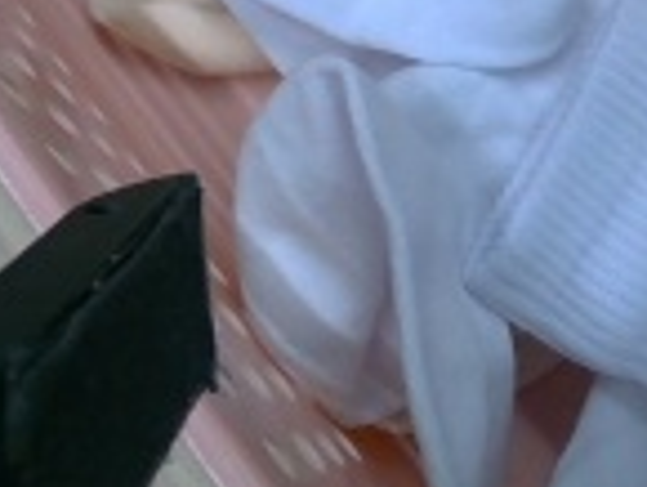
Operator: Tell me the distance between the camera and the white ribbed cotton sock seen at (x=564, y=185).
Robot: 180 mm
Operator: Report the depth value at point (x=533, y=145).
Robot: 187 mm
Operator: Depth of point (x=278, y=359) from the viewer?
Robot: 194 mm
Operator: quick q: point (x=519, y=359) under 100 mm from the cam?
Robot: no
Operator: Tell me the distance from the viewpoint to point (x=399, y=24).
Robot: 195 mm
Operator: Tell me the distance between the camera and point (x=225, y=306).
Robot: 192 mm
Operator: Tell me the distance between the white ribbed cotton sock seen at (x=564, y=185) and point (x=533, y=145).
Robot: 12 mm
